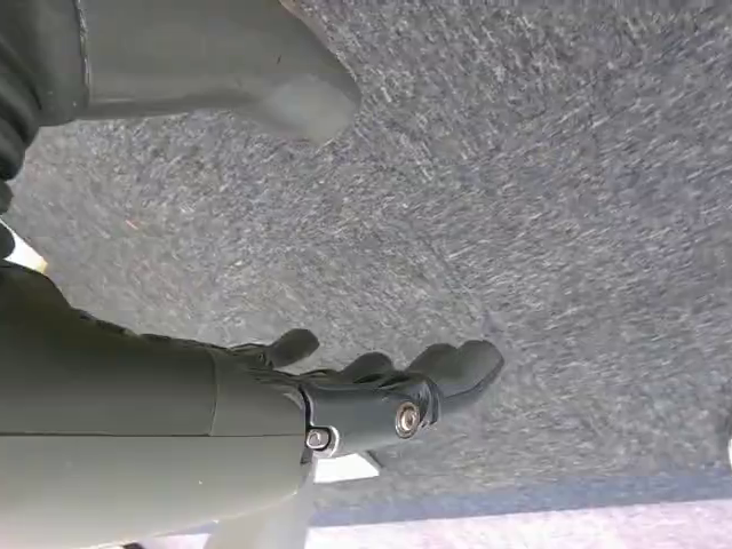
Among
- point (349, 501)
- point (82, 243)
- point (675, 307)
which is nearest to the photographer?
point (675, 307)

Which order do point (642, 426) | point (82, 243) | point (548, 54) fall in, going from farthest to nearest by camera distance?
1. point (82, 243)
2. point (642, 426)
3. point (548, 54)

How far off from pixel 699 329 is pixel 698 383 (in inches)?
4.48

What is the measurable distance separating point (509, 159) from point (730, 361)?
1.509ft

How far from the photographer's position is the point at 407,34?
62.7 cm

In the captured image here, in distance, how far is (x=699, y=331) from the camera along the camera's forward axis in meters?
0.727

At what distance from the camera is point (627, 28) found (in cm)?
54.2

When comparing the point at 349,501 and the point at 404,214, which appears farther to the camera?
the point at 349,501

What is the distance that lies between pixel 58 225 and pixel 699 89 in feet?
4.098

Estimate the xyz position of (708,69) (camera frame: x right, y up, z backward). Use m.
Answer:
(0.375, 0.225, -0.540)

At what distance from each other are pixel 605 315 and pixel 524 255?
0.526ft

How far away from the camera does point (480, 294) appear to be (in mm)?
830

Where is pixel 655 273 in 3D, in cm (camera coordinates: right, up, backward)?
(41.1, 0.1, -69.9)

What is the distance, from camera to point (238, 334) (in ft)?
3.781

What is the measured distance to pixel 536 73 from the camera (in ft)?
1.974

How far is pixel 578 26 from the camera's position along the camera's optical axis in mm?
558

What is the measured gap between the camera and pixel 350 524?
1.532 meters

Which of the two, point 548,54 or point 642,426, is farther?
point 642,426

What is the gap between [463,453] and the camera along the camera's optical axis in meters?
1.110

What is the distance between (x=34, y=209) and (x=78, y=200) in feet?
0.560

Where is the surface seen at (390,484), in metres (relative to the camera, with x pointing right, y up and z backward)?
(0.065, -0.557, -1.305)

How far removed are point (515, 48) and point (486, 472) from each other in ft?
2.970

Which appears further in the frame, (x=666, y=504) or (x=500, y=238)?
(x=666, y=504)
